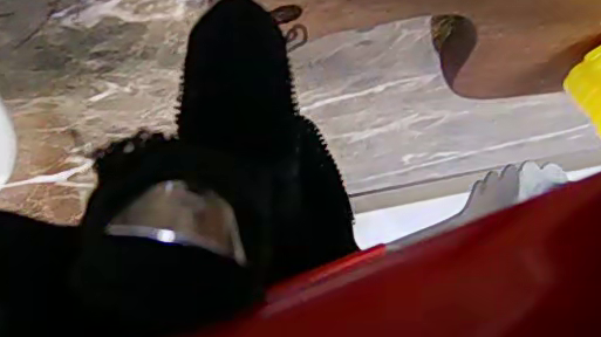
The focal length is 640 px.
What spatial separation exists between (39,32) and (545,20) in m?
0.16

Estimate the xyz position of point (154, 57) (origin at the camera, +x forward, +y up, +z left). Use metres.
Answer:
(0.206, 0.037, 0.048)

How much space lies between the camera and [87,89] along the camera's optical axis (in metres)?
0.22

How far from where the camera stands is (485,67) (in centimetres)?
24.9

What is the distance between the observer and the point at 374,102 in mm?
298

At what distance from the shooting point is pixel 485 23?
20.7 cm

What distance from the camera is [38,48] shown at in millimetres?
185

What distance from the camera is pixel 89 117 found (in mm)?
241

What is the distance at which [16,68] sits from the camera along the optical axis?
193 mm

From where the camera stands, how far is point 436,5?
18.5 centimetres

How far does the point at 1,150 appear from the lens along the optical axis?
6.18 inches

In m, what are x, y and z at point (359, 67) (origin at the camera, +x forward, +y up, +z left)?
(0.253, 0.040, -0.023)

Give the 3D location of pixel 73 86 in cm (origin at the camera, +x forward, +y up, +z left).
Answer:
(21.4, 2.9, 7.8)

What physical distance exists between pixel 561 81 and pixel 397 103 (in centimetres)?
7.1

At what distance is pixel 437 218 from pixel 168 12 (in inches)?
16.84
